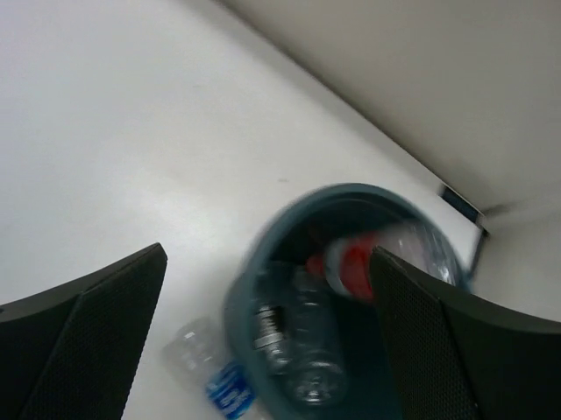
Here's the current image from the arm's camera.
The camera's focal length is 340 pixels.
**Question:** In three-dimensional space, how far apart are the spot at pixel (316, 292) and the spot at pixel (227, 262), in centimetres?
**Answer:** 13.8 centimetres

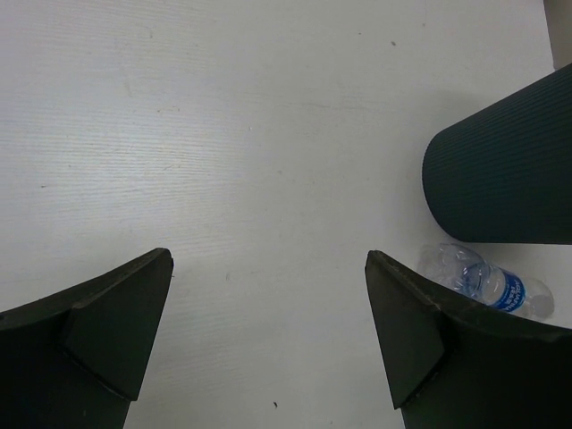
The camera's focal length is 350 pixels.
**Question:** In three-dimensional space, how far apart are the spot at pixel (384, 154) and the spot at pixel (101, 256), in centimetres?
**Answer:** 33.4 centimetres

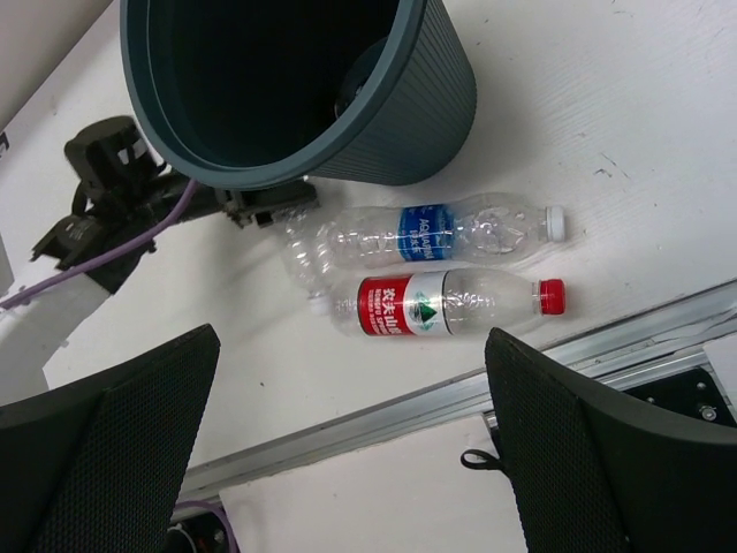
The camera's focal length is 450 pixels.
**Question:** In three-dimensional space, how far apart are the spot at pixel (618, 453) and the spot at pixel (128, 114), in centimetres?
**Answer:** 78.7 centimetres

